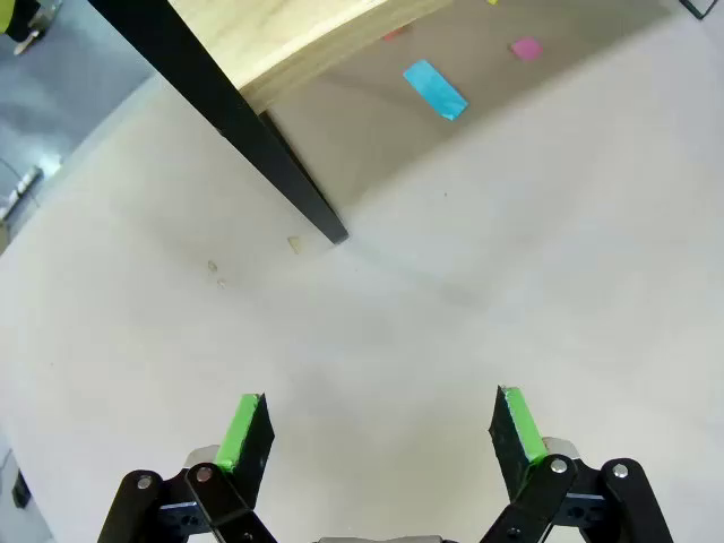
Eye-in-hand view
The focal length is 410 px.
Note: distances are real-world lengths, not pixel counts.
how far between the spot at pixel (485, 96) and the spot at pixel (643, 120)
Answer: 12.0 centimetres.
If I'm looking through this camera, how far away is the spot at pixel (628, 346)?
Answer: 21.8 centimetres.
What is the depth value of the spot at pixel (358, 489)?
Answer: 23.0 centimetres.
